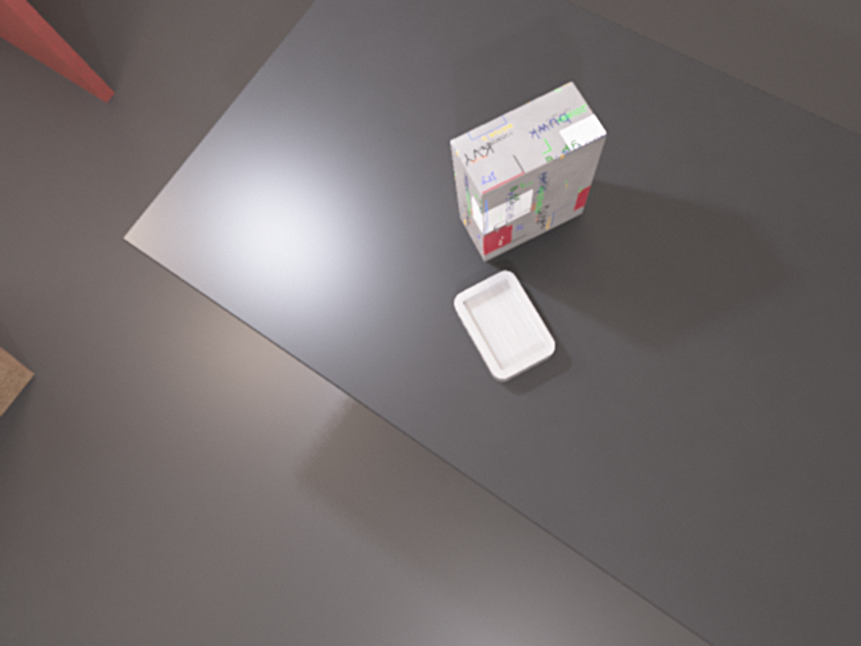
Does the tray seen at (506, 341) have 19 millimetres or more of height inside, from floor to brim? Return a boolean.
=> false
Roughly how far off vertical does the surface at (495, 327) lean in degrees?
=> approximately 90 deg
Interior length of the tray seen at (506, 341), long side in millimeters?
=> approximately 90 millimetres
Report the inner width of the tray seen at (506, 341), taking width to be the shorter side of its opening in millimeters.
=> approximately 57 millimetres
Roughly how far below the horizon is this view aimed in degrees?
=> approximately 74 deg
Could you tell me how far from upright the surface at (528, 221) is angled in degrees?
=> approximately 0 deg
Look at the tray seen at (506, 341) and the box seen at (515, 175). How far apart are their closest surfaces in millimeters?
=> approximately 27 millimetres
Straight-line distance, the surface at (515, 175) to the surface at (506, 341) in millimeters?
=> approximately 198 millimetres
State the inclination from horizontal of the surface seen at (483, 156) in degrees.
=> approximately 0 deg
